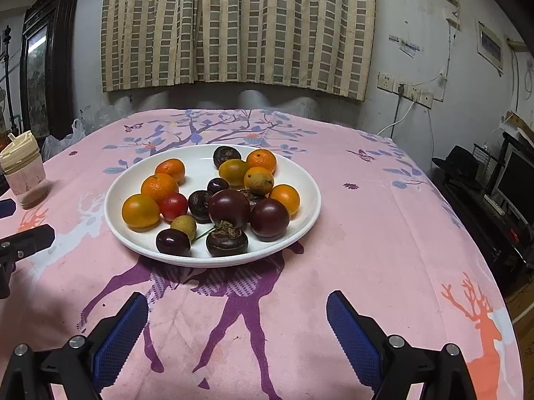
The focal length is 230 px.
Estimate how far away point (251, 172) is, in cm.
27.1
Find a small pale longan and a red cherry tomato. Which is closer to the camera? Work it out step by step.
Small pale longan: at (183, 227), depth ≈ 21.0 cm
Red cherry tomato: at (174, 206), depth ≈ 23.2 cm
Comparison: 21.0 < 23.2
Closer: small pale longan
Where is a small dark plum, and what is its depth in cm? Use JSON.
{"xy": [173, 242], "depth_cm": 18.5}
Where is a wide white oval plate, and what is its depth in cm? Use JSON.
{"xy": [296, 178], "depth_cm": 30.1}
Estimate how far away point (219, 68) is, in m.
0.825
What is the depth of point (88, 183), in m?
0.328
